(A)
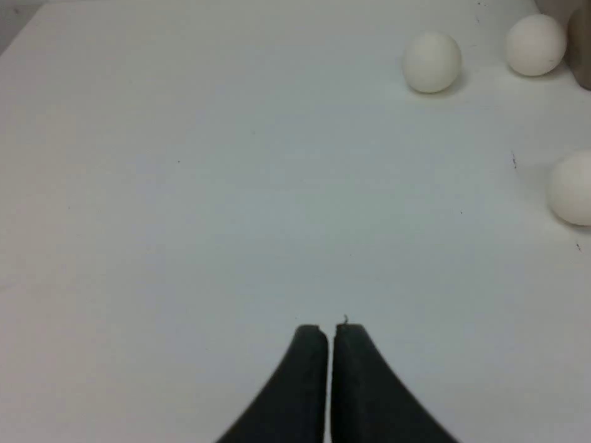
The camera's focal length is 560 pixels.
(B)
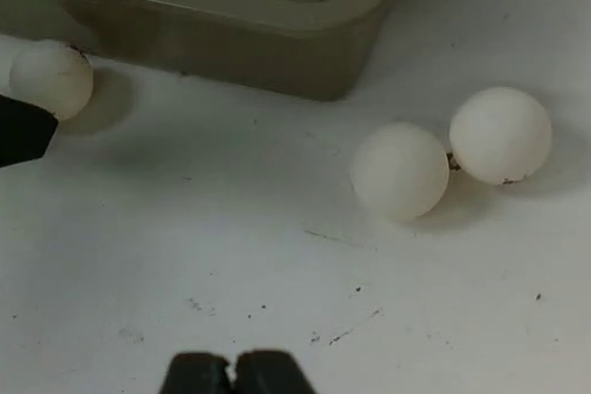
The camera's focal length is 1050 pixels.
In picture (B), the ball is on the right.
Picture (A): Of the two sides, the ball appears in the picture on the right.
